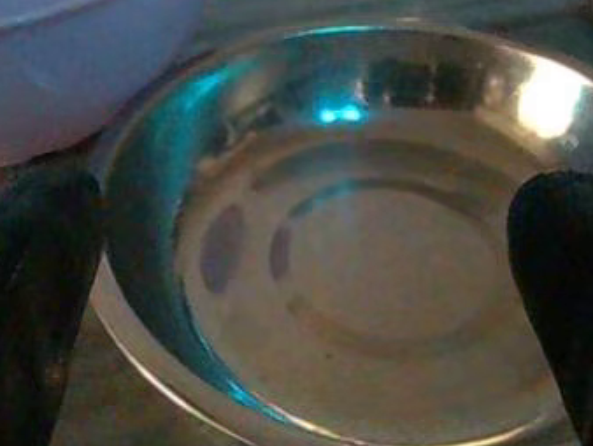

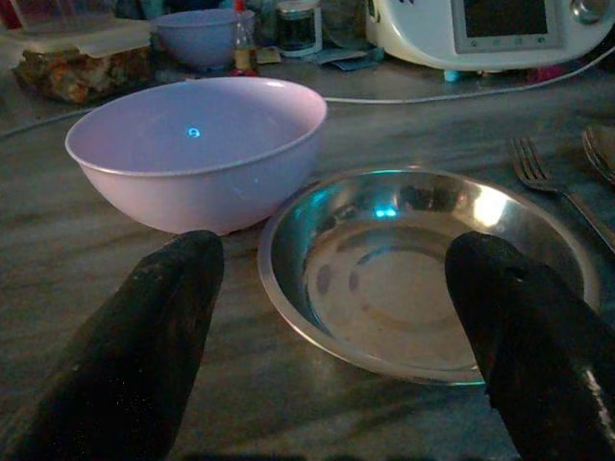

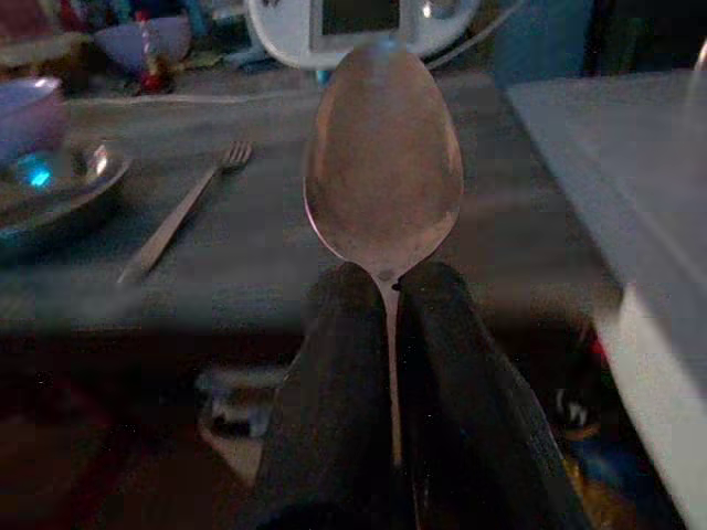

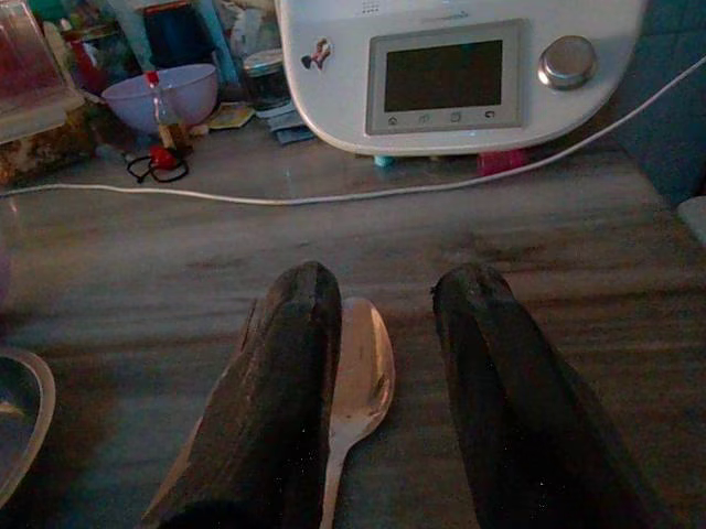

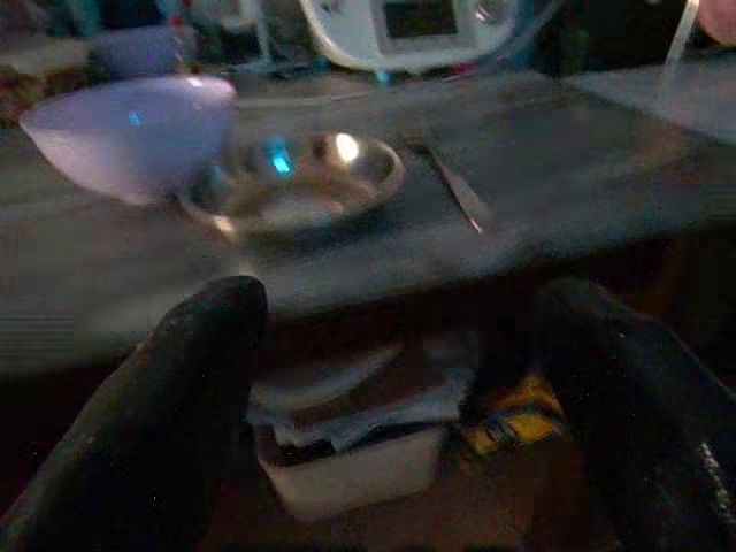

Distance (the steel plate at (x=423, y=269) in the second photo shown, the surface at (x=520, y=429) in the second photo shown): 13.3 centimetres
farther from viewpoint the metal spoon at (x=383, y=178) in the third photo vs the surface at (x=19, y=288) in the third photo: The surface at (x=19, y=288) in the third photo
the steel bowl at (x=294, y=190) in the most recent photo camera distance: 33.0 centimetres
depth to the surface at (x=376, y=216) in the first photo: 18.7 centimetres
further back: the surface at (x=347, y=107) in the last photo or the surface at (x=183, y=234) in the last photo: The surface at (x=347, y=107) in the last photo
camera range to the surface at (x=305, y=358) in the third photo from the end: 6.7 centimetres
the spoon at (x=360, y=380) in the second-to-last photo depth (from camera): 18.1 centimetres
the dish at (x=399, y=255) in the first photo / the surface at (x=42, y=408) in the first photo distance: 11.3 centimetres
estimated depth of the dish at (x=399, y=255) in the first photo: 17.9 centimetres
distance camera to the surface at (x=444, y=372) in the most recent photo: 77.0 centimetres
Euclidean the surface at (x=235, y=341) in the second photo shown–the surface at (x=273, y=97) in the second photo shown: 16.6 centimetres
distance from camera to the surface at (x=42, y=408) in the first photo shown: 8.0 centimetres
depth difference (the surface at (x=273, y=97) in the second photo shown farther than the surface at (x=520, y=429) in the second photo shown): 19.5 centimetres
